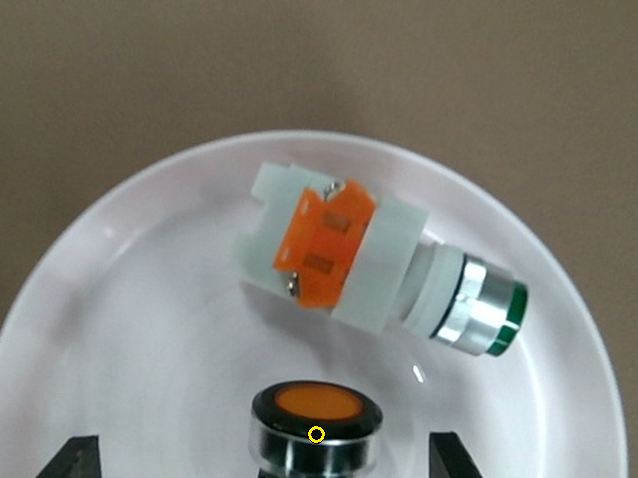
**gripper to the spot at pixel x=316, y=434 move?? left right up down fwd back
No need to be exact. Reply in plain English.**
1 centimetre to the right, 2 centimetres up and 3 centimetres back in the gripper frame.

